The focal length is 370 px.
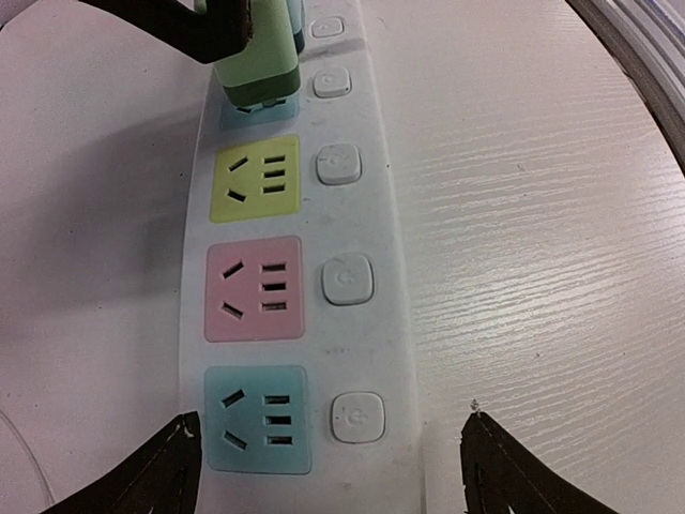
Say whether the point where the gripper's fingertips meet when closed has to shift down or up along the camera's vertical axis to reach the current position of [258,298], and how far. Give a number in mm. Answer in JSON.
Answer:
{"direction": "up", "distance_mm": 38}

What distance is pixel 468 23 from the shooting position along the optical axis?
0.186m

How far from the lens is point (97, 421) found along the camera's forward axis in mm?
136

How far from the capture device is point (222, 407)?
0.337 feet

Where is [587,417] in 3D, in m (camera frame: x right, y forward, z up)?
(0.102, 0.111, -0.066)

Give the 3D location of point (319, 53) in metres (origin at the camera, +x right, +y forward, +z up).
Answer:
(-0.006, 0.147, 0.088)

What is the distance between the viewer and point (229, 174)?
13.1 centimetres

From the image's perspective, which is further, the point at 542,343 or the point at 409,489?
the point at 542,343

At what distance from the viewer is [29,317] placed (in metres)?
0.160

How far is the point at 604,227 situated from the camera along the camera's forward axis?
13.5cm

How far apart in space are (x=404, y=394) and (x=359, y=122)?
0.096 m

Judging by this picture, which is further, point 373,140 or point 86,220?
point 86,220

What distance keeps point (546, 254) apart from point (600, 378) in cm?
5.8

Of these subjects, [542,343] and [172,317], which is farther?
[172,317]

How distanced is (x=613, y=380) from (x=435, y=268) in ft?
0.306

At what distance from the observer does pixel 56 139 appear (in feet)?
0.676

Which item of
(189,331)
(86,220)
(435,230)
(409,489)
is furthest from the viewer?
(86,220)

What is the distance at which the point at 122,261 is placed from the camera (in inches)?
6.36

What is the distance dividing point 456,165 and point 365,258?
73 mm

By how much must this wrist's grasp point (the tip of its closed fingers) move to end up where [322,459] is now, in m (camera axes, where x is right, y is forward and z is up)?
(-0.002, 0.001, -0.008)

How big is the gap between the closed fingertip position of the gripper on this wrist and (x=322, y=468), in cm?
1.1

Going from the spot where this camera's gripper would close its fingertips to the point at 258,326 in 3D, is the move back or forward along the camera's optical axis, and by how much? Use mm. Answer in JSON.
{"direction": "forward", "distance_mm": 17}

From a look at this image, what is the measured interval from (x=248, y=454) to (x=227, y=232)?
7.3 cm

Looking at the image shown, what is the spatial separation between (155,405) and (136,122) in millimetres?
163

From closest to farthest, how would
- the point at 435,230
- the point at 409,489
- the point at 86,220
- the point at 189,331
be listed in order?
1. the point at 409,489
2. the point at 189,331
3. the point at 435,230
4. the point at 86,220

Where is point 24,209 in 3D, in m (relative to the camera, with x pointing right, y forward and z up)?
(-0.214, 0.189, 0.029)

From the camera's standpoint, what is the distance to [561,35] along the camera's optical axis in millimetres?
177
